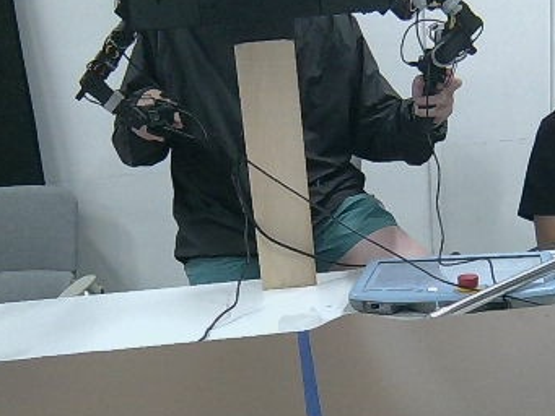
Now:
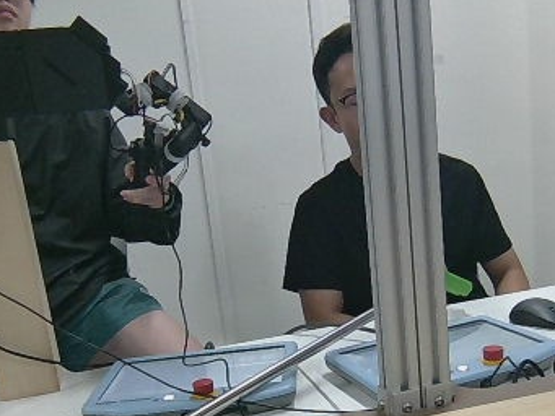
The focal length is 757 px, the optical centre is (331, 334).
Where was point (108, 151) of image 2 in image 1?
[361, 69]
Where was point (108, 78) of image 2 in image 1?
out of view
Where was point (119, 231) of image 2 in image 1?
[366, 148]
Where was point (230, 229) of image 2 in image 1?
[449, 163]
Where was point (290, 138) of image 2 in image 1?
[519, 71]
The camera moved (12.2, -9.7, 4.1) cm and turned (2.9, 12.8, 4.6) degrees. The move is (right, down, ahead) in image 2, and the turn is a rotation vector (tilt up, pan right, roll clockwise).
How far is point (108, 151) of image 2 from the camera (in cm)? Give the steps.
Match in image 1: (361, 69)
Lens distortion: small
Corrected for the turn = (361, 69) rotated by (-2.9, -12.8, -4.6) degrees = (171, 112)
Shift in x = 171 - 108 = 63 px
Pixels from centre = 171 - 331 = -160 px
Depth = (focal length * move right - pixels from centre * move ahead) / shift = (757 * 12.2 - (-160) * 4.1) / 63 = (9235.4 - (-656)) / 63 = 9891.4 / 63 = 157.0 cm
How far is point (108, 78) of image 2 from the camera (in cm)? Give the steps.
Match in image 1: out of view, so can't triangulate
Estimated depth ≈ 114.1 cm
